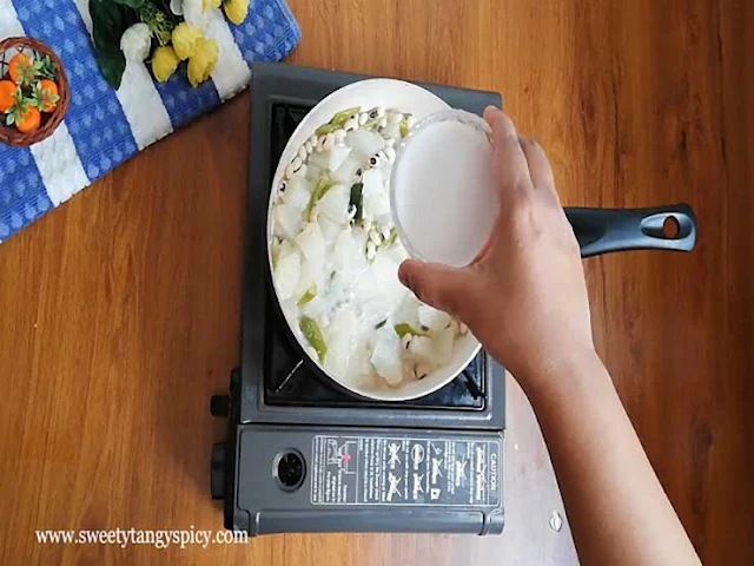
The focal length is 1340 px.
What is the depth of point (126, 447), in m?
1.075
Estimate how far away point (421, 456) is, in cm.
105.6
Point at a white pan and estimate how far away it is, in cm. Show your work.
Position in the image: (303, 131)
Endpoints: (350, 84), (402, 400)
Size in pixels = sqrt((402 - 350)^2 + (400 - 84)^2) = 320 px
Real size: about 24.2 cm
Depth = focal length * real size / size in pixels = 1340 * 24.2 / 320 = 101.3 cm
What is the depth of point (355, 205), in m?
1.013
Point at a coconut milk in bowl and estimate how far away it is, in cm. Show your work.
Position in the image: (444, 188)
Endpoints: (440, 262), (449, 110)
Size in pixels = sqrt((449 - 440)^2 + (262 - 110)^2) = 152 px
Real size: about 10.4 cm
Depth = focal length * real size / size in pixels = 1340 * 10.4 / 152 = 91.7 cm
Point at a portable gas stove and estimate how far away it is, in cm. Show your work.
Position in the image: (338, 428)
Endpoints: (253, 67), (381, 531)
Size in pixels = sqrt((381 - 253)^2 + (531 - 67)^2) = 481 px
Real size: about 37.3 cm
Depth = focal length * real size / size in pixels = 1340 * 37.3 / 481 = 103.9 cm
